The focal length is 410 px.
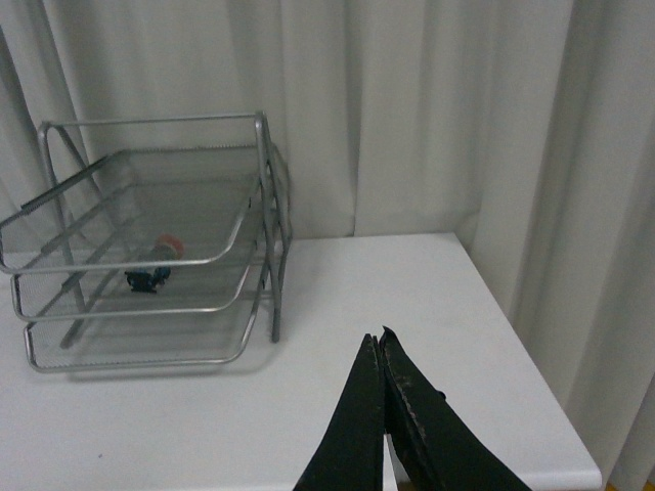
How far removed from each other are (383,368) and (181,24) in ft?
1.948

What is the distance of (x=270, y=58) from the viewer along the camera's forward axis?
22.70 inches

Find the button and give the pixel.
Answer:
(154,268)

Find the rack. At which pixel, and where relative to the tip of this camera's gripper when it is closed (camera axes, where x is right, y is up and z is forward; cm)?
(268, 220), offset (-8.7, 6.2, 44.4)

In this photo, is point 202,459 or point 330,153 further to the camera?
point 330,153

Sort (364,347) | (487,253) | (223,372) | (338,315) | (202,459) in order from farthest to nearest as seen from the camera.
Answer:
(487,253)
(338,315)
(223,372)
(202,459)
(364,347)

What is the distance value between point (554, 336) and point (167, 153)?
2.557 ft

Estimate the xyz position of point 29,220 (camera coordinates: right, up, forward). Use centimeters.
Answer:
(-36.9, 3.7, 49.8)

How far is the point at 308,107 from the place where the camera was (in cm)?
61.3

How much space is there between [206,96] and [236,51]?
0.078 meters

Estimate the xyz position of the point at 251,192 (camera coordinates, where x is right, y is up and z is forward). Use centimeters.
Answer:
(-9.4, 7.1, 50.3)

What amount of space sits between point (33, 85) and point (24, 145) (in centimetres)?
10.6

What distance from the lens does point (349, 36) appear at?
57.1 cm

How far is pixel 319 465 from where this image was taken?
0.061 meters

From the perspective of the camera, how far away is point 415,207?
72.2 centimetres

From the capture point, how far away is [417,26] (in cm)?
55.9

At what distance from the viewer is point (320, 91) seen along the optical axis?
60.5 cm

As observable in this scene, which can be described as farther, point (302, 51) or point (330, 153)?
point (330, 153)

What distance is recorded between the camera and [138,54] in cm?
56.5
